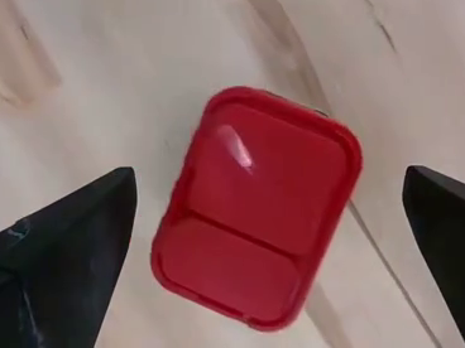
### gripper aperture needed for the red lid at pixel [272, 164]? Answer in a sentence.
The red lid at pixel [272, 164] has a width of 46 millimeters.

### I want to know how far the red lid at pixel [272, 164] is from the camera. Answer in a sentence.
The photo places the red lid at pixel [272, 164] at a depth of 114 millimeters.

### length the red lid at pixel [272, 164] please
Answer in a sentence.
The physical length of the red lid at pixel [272, 164] comes to roughly 66 millimeters.

